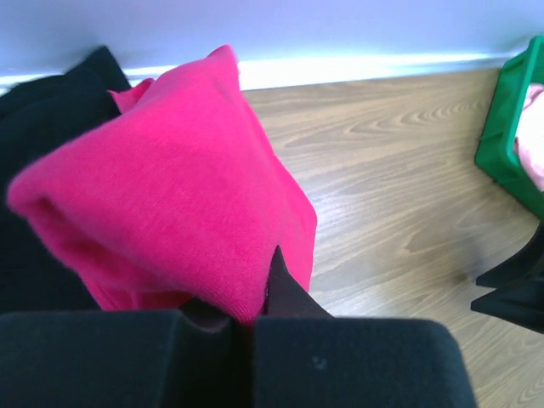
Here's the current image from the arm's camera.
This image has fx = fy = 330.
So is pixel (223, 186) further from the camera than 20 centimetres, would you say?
nope
